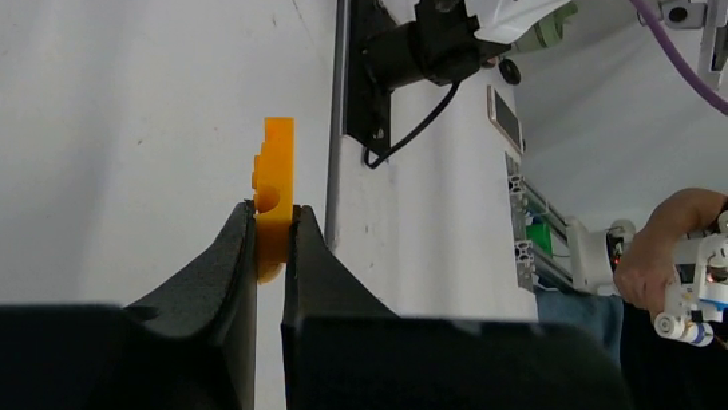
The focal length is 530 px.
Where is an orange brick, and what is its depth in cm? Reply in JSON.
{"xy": [275, 169], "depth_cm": 14.3}
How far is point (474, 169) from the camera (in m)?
0.789
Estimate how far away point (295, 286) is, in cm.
8.8
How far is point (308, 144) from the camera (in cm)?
46.7
